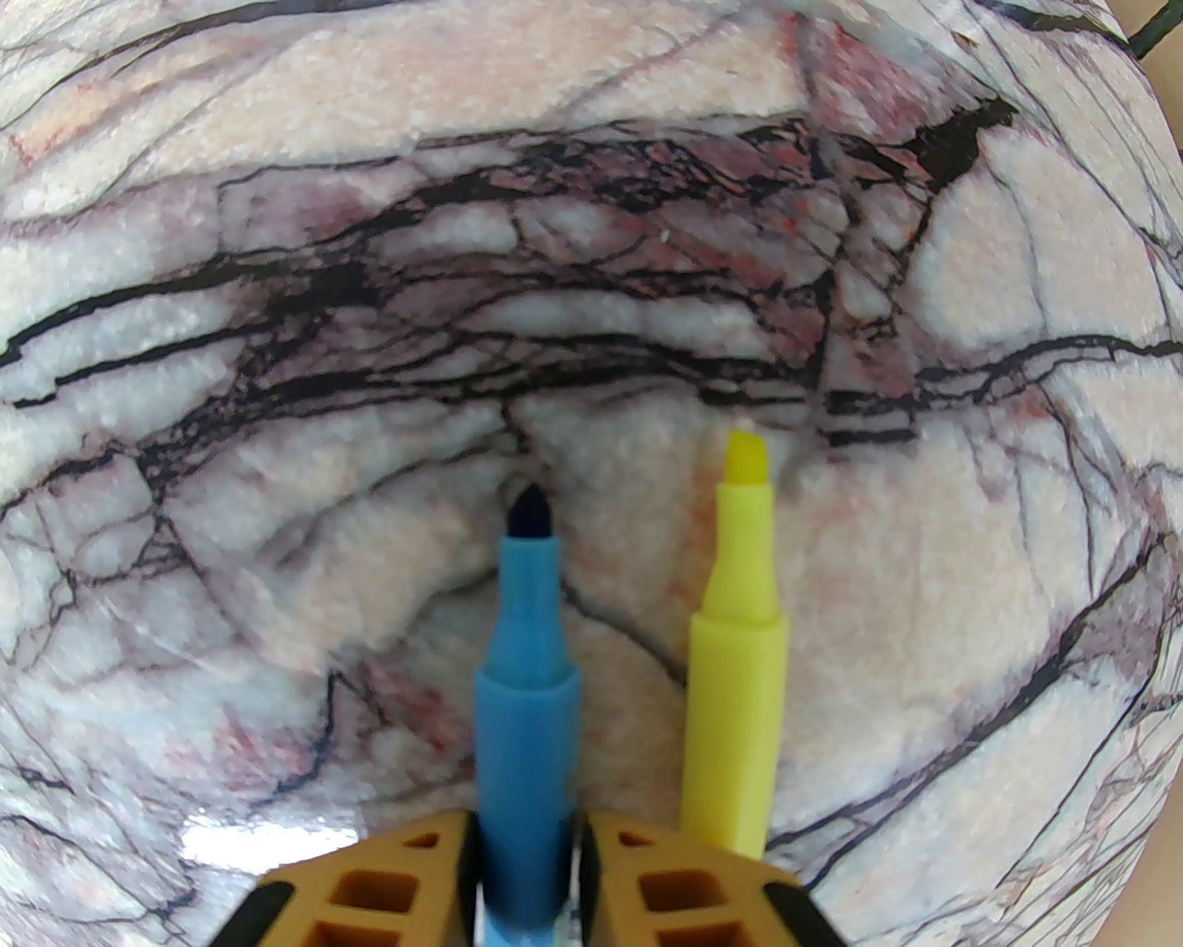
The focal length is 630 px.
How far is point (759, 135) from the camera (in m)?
0.09
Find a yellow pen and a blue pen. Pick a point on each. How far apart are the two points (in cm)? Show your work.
Yellow pen: pixel (741, 626), depth ≈ 8.0 cm
Blue pen: pixel (528, 682), depth ≈ 7.8 cm
Offset across the image ≈ 3.0 cm
Depth offset = 8.0 - 7.8 = 0.2 cm
Distance = sqrt(offset across the image^2 + depth offset^2) = sqrt(3.0^2 + 0.2^2) = 3.0 cm
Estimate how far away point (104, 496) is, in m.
0.09
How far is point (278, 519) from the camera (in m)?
0.09
